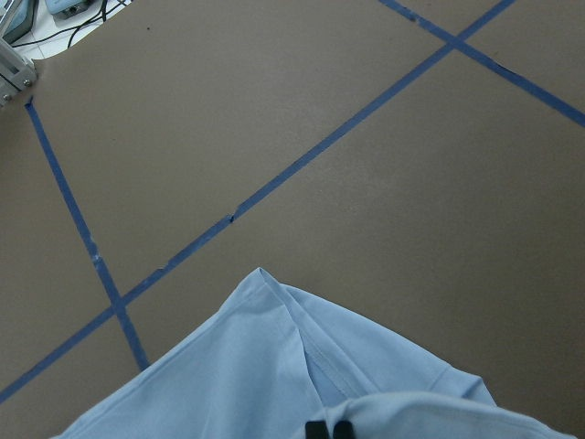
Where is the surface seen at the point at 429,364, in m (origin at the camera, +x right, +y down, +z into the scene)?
(0.091, 0.098, 0.283)

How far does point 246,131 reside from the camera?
1.398 ft

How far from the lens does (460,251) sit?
12.28 inches

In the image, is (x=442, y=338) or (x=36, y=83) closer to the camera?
(x=442, y=338)

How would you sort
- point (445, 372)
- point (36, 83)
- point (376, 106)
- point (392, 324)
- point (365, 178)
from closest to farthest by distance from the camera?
point (445, 372)
point (392, 324)
point (365, 178)
point (376, 106)
point (36, 83)

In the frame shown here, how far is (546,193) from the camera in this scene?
0.31m

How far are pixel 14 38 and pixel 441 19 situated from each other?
2.774 feet

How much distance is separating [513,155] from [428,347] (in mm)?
166

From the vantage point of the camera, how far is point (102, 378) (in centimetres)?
34.9

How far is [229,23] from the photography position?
0.51 metres

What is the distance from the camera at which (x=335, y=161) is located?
14.89 inches

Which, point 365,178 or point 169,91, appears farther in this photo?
point 169,91

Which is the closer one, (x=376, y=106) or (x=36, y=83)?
(x=376, y=106)

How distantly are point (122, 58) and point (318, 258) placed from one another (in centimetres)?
39.2

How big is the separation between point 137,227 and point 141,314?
3.51 inches

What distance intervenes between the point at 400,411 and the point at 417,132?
239 mm

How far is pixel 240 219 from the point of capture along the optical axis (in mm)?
380

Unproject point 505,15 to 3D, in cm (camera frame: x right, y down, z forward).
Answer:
(19.9, -19.1, 39.6)

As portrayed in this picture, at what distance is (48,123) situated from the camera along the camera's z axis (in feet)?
1.73

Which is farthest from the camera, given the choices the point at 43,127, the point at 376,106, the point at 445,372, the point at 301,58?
the point at 43,127

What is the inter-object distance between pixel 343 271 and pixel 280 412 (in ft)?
0.36

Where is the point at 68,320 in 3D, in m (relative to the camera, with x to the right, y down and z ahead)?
(-0.206, 0.094, 0.386)

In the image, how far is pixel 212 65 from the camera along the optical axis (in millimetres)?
487
